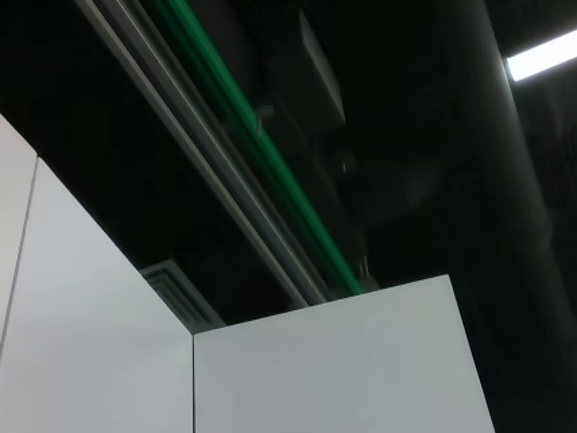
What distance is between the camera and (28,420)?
2.450ft

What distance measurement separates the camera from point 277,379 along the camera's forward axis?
1.121 m

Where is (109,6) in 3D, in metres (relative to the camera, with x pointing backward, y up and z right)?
(-2.004, 0.503, -0.428)

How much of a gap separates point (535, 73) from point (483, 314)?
1.388 meters

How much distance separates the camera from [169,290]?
3025mm

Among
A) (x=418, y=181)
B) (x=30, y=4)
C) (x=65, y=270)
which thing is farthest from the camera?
(x=418, y=181)

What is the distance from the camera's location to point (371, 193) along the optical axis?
305.3 centimetres

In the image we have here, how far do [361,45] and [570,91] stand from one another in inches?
29.26

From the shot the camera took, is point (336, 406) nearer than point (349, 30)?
Yes

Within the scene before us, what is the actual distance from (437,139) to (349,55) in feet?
1.612

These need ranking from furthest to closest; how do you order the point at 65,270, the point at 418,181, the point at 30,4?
the point at 418,181 → the point at 30,4 → the point at 65,270

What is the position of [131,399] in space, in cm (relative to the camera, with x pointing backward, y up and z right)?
(-95.3, -21.6, -18.4)

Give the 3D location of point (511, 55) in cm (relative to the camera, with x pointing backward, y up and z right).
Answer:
(-268.3, 51.1, 71.2)

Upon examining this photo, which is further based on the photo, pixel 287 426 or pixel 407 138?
pixel 407 138

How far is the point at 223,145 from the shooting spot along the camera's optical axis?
2.364 m

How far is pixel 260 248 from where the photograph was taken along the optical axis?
2.685 metres

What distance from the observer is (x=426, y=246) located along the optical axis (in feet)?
11.191

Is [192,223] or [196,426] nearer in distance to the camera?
[196,426]

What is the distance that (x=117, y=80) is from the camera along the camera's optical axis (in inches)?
93.93

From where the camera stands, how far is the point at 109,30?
2.054m

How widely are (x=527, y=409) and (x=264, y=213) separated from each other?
8.032 feet

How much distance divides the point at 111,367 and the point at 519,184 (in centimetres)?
218.9

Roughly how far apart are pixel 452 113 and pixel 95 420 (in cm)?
220.3
